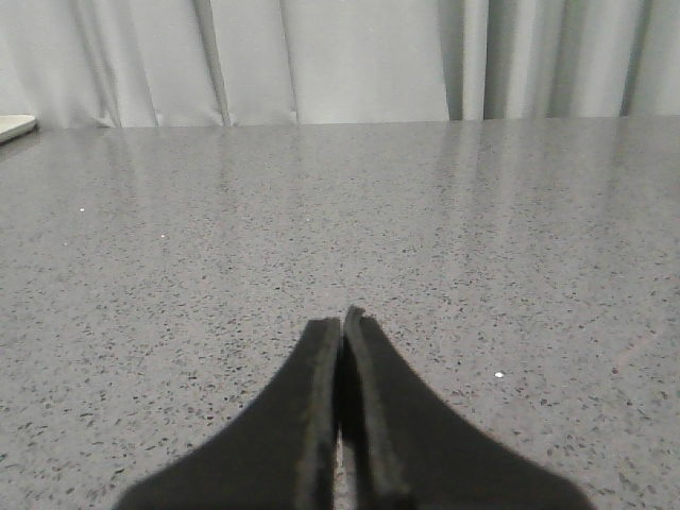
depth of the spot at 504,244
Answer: 34.5 centimetres
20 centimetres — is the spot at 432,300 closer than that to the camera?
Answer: no
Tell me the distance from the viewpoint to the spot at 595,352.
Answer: 24.3 centimetres
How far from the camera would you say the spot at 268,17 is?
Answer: 61.9 centimetres
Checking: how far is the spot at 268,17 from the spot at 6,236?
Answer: 38.3 centimetres
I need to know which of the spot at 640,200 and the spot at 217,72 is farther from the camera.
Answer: the spot at 217,72
